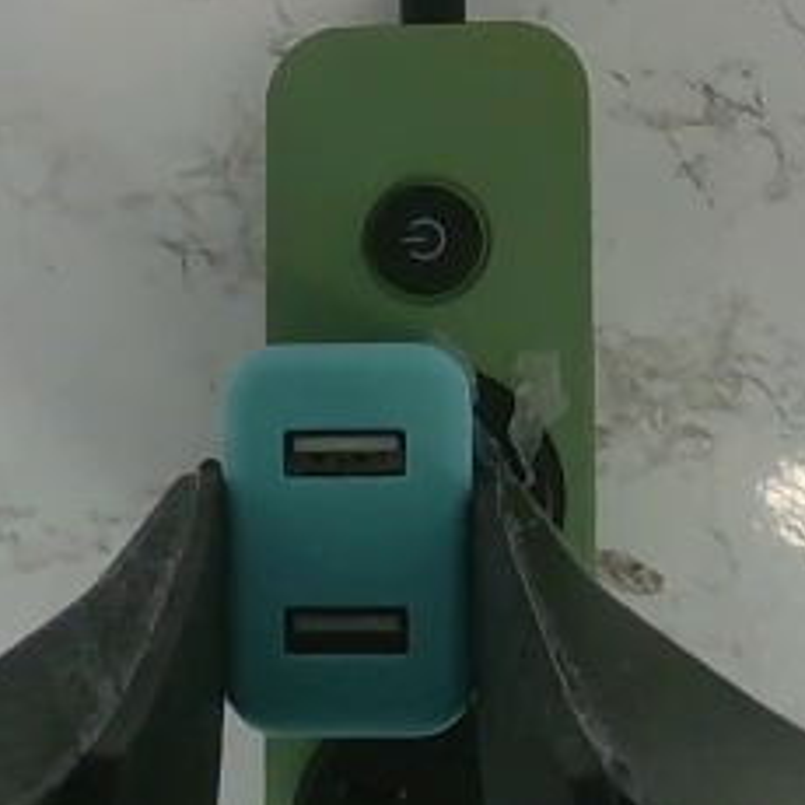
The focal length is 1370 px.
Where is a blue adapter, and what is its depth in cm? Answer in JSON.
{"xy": [344, 435], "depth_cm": 14.1}
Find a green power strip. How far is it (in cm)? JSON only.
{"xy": [428, 145], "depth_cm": 19.0}
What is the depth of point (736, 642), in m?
0.208
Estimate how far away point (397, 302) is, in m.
0.189
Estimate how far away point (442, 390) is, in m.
0.142
